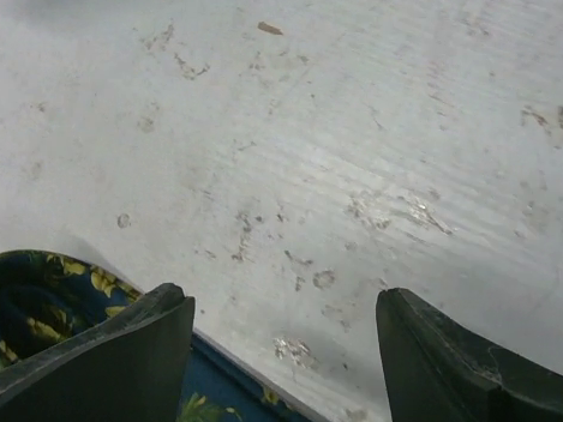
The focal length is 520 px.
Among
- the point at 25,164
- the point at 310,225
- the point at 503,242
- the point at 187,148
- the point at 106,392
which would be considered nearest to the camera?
the point at 106,392

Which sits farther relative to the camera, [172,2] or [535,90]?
[172,2]

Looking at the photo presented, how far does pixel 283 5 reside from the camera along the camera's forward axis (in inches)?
9.17

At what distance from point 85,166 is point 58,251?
4.4cm

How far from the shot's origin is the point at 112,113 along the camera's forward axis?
0.25m

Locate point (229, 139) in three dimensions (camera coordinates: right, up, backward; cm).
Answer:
(-2.3, 3.1, -23.3)

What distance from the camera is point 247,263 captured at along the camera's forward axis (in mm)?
224

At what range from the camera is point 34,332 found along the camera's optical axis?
0.21 m

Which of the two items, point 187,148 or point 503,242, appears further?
point 187,148

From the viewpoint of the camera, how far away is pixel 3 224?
0.877 feet

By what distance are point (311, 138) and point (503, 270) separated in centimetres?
9.3

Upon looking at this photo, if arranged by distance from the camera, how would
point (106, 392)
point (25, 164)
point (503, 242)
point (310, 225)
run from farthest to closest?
point (25, 164) → point (310, 225) → point (503, 242) → point (106, 392)

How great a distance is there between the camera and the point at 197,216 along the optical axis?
234 mm

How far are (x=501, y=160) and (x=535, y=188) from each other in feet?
0.06

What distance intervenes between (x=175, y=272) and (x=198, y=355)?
0.04 m

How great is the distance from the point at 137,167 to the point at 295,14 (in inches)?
3.93

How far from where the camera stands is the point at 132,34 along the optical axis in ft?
0.84

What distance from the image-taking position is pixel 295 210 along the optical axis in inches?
8.68

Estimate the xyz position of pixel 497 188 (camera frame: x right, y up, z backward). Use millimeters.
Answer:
(82, 8, -197)

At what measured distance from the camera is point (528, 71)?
0.651 ft

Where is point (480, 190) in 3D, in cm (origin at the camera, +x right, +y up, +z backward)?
(7.7, 0.8, -19.9)

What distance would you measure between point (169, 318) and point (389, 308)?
0.05 meters

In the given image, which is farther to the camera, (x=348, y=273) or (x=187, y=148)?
(x=187, y=148)
